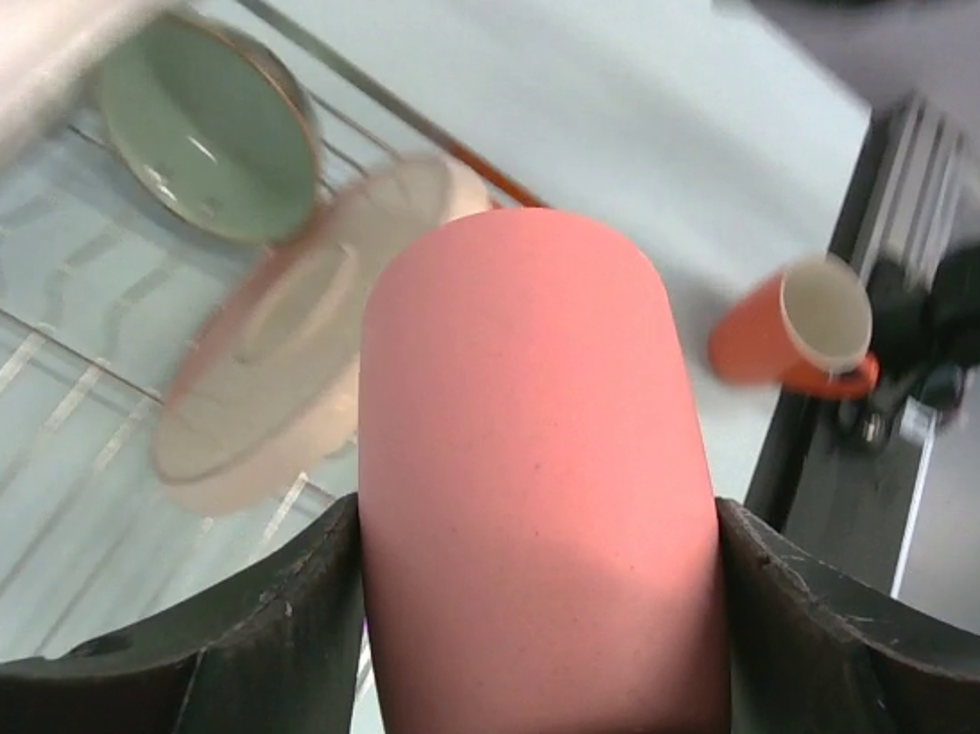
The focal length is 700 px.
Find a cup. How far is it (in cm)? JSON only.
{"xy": [536, 484], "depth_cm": 11.2}
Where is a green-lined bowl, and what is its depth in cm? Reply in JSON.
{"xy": [210, 126], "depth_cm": 34.0}
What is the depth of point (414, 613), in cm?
11.0
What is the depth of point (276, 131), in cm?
33.5
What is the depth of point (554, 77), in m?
0.558
